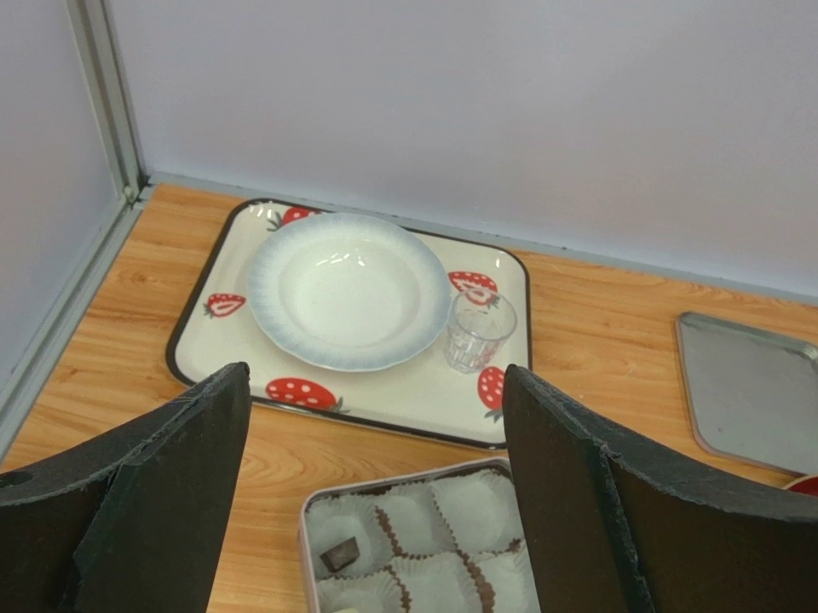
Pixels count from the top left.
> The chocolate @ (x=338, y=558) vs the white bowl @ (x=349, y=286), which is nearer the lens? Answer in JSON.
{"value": "chocolate"}
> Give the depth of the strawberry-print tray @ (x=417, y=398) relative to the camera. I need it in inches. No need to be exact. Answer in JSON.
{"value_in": 21}
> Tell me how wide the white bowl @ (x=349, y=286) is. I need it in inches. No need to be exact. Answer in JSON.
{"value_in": 8}
